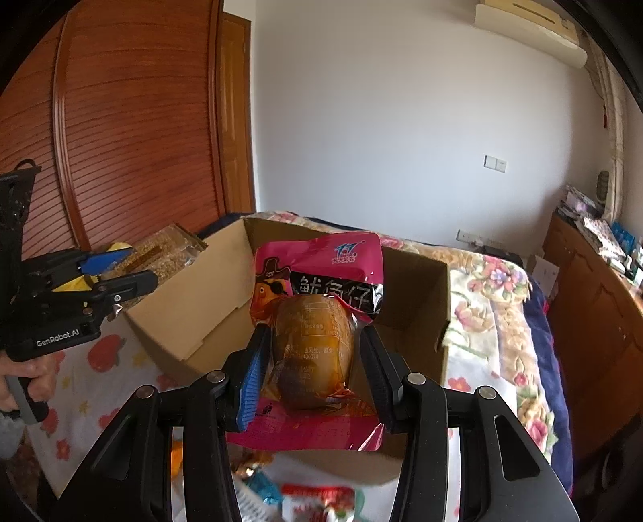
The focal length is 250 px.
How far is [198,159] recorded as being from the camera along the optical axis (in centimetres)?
88.0

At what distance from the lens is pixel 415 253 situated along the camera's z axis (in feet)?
0.88

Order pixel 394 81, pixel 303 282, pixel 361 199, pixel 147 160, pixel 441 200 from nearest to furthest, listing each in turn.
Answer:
pixel 303 282
pixel 147 160
pixel 394 81
pixel 441 200
pixel 361 199

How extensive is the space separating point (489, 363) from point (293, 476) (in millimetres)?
596

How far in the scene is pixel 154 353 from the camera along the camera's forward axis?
198mm

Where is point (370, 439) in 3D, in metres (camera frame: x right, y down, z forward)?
(0.023, 0.072, 0.082)

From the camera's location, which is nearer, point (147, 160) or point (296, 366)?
point (296, 366)

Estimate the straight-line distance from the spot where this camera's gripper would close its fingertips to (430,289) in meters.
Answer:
0.20

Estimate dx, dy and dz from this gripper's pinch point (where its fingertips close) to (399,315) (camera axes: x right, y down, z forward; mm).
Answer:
(111, 29, 182)

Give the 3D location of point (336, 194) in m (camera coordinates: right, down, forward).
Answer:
(0.160, -0.544, 1.845)

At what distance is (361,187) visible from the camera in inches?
68.25

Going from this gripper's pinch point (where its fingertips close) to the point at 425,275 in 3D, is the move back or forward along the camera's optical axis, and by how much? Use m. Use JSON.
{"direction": "forward", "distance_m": 0.143}

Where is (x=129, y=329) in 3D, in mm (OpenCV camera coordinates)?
(-290, 101, 298)

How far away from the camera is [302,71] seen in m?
1.40

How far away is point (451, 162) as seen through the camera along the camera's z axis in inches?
53.57

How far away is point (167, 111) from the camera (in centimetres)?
65.0

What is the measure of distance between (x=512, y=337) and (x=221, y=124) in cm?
136.6

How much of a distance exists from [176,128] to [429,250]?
3.693 ft

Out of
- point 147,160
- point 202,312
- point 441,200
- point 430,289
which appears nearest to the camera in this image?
point 430,289

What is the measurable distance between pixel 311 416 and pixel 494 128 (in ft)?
5.89

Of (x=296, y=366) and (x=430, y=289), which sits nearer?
(x=296, y=366)

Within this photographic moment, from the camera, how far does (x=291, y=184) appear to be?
6.433 ft

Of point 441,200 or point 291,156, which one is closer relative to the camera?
point 441,200

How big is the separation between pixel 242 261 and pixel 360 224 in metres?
1.63

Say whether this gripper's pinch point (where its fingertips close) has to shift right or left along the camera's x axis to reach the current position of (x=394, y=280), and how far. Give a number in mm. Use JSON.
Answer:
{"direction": "right", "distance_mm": 95}

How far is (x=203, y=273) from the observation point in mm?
297

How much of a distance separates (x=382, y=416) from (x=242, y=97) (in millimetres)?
2081
